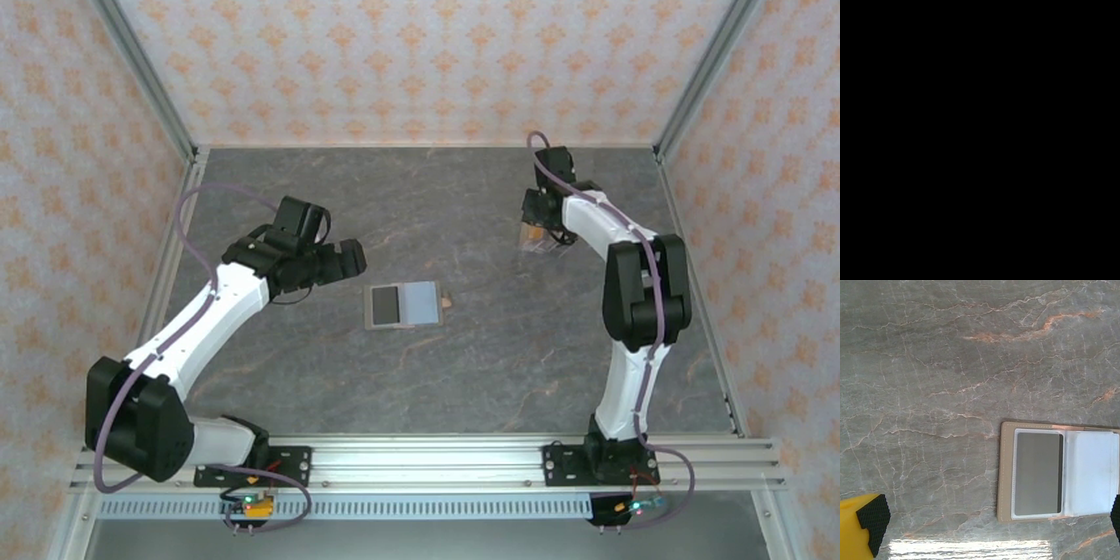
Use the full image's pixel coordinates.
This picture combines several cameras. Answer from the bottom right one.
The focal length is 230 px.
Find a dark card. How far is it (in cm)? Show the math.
Location: (1038, 474)
Edge pixels: (1037, 514), (1039, 433)
Size in pixels = sqrt((1039 - 1037)**2 + (514 - 433)**2) = 81 px
Physical size ~ 8.8 cm
Depth = focal length * physical size / size in pixels = 230 * 8.8 / 81 = 25.0 cm
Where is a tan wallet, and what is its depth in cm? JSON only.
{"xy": [1061, 473], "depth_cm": 25.5}
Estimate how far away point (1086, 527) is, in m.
0.27
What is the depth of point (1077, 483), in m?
0.26
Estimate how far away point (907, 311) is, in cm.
21.7
